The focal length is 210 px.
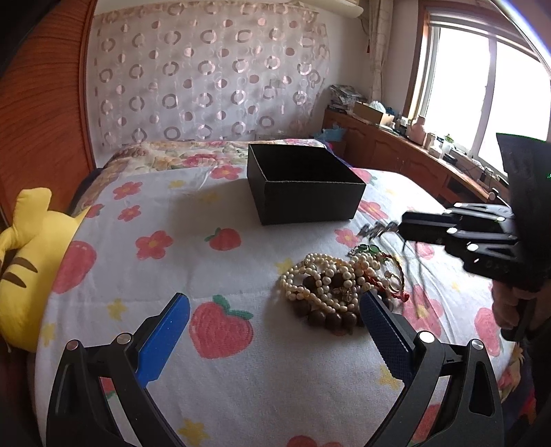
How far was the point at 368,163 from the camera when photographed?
1.649 meters

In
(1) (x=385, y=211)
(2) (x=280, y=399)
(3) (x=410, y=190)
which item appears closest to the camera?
(2) (x=280, y=399)

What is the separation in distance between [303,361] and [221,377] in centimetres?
5.9

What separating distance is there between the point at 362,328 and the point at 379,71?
94.10 inches

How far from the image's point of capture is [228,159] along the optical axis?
106.6 cm

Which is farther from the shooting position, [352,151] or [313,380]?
[352,151]

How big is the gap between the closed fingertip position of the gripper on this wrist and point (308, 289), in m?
0.054

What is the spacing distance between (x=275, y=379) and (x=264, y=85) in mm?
2173

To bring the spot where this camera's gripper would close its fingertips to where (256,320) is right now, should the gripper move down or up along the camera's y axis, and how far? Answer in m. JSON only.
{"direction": "down", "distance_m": 0.034}

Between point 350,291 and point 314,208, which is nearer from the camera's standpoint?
point 350,291

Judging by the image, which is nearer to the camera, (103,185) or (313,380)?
(313,380)

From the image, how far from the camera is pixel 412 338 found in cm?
6.4

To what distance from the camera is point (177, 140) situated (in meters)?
1.750

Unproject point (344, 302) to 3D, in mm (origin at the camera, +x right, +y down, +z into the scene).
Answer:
(59, 59, 168)

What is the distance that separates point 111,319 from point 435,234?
276mm

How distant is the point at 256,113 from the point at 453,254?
213.3 centimetres

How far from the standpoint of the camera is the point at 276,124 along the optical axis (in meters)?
1.965

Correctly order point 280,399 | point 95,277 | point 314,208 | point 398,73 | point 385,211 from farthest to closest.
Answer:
1. point 398,73
2. point 385,211
3. point 314,208
4. point 95,277
5. point 280,399

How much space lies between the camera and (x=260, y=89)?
1.688 meters

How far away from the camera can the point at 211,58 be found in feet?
4.374

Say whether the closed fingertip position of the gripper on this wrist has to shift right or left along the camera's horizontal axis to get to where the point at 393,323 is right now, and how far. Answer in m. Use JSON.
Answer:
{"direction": "right", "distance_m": 0.051}

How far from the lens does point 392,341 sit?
0.070 meters

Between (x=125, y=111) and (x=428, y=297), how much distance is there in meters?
2.271

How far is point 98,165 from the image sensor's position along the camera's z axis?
59.30 inches

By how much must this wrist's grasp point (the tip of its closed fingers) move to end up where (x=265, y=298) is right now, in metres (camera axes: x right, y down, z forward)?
(-0.008, 0.020, 0.043)

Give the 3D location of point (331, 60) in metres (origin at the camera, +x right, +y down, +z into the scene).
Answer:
(0.598, -1.836, 1.611)

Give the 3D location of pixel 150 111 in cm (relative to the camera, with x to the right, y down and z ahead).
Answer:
(-114.0, -112.2, 145.3)
